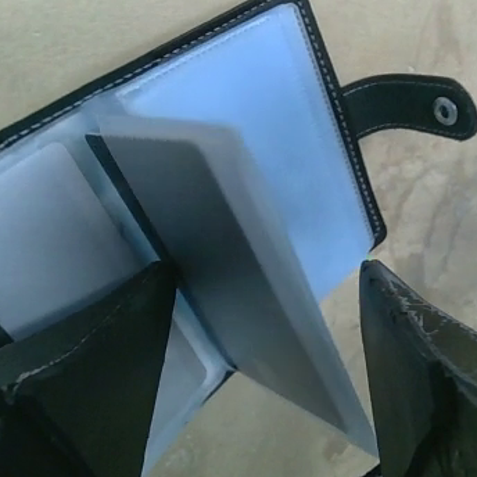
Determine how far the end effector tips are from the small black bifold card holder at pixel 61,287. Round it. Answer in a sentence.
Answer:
The Euclidean distance from the gripper fingertips to the small black bifold card holder at pixel 61,287 is 5 centimetres.
